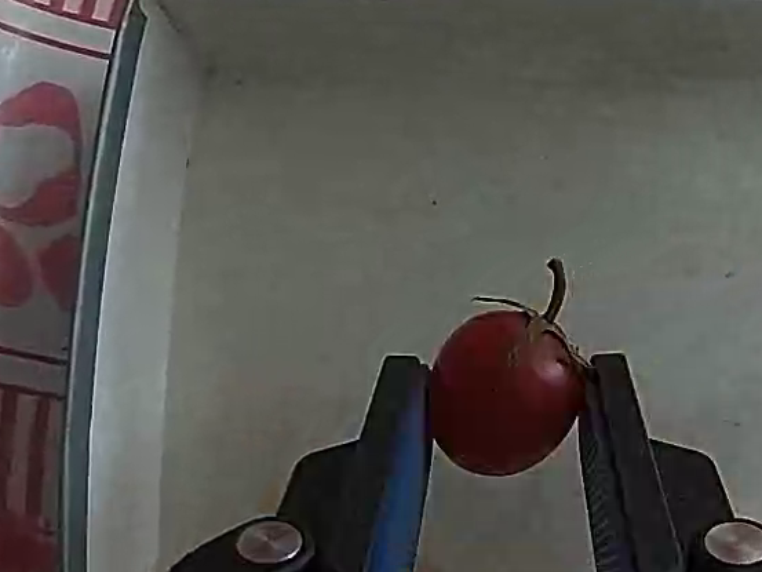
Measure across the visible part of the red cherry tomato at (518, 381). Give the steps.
True span ≈ 2.1 cm
Endpoints: (473, 317), (560, 440)
Span in pixels = √((560 − 473)² + (440 − 317)²) = 151 px
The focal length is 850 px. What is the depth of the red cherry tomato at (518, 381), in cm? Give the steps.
Depth = focal length × true span ÷ span in pixels = 850 × 2.1 ÷ 151 = 11.8 cm
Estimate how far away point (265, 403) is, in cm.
14.2
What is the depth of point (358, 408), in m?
0.14
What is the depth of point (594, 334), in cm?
14.6
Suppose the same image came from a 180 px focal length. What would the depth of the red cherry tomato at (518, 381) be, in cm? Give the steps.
Depth = focal length × true span ÷ span in pixels = 180 × 2.1 ÷ 151 = 2.5 cm
